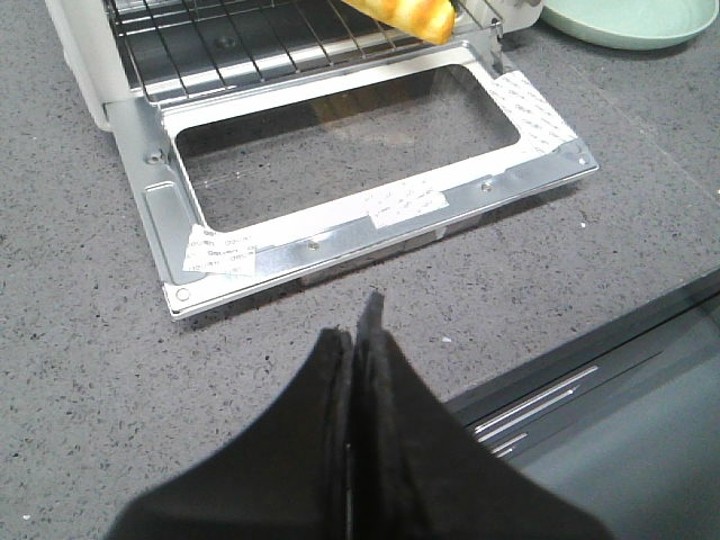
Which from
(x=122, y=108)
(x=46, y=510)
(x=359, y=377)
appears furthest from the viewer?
(x=122, y=108)

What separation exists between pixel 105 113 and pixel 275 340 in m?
0.19

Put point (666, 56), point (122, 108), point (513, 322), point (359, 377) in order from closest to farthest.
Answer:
point (359, 377), point (513, 322), point (122, 108), point (666, 56)

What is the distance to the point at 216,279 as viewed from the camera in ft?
0.97

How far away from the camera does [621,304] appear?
0.35m

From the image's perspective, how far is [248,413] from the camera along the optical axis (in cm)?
29.3

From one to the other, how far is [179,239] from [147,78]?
13.4 cm

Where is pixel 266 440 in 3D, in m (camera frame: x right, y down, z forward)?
(-0.013, 0.026, 0.074)

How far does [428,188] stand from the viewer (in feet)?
1.14

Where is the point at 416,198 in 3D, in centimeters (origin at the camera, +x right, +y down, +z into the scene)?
(3.5, -2.9, 34.2)

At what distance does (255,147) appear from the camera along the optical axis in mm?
404

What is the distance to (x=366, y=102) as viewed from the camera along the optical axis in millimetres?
443

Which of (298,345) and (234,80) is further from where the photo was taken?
(234,80)

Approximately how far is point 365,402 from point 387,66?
351 mm

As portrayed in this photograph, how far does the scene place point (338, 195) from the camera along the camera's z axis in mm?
384

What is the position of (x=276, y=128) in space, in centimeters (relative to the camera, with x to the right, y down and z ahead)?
(-6.4, -8.8, 41.7)

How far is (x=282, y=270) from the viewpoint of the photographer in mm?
305

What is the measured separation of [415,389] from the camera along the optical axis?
0.09 meters

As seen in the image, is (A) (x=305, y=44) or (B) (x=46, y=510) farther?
(A) (x=305, y=44)

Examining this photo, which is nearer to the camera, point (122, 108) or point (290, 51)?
point (122, 108)

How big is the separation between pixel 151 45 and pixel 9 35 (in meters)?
0.16

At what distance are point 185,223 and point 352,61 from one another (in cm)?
18.0

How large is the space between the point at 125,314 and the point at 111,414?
5.8cm
